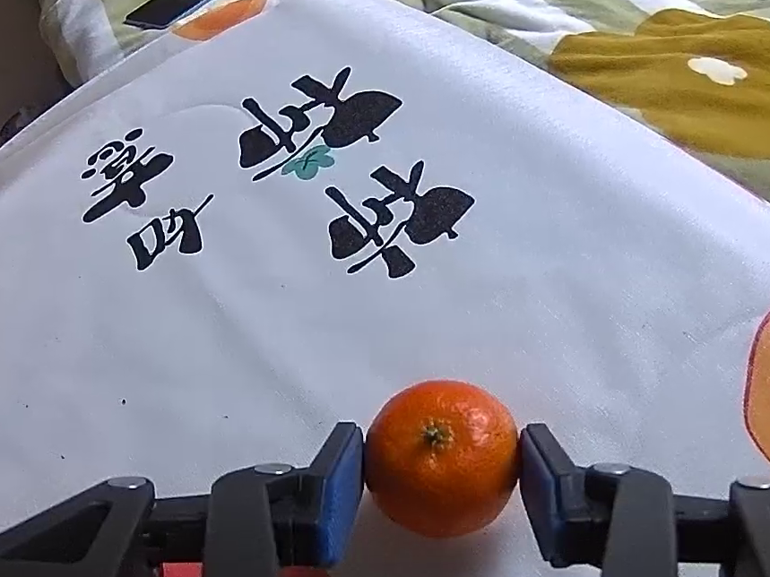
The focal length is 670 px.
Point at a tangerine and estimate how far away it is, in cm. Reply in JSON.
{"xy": [444, 440], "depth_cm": 13.2}
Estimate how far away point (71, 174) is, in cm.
27.9
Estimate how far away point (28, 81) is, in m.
1.096
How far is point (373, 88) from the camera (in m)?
0.285
